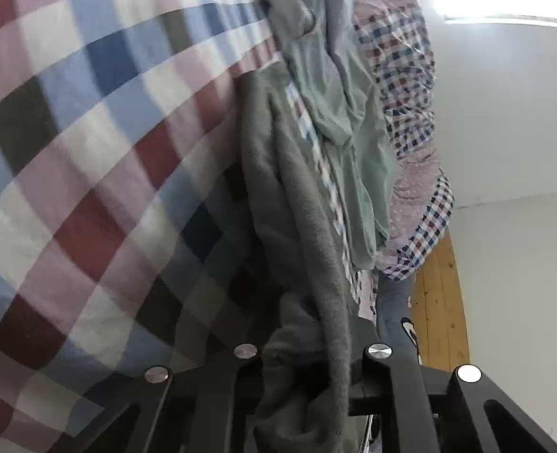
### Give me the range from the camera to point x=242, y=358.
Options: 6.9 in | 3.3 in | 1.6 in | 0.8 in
3.3 in

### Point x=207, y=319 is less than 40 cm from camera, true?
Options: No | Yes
Yes

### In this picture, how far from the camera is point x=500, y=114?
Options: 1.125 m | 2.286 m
1.125 m

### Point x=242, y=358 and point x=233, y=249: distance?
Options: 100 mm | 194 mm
100 mm

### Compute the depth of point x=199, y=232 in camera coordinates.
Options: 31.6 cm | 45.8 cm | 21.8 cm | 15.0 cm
15.0 cm

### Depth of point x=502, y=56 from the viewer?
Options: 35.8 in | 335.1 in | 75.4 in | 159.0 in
35.8 in

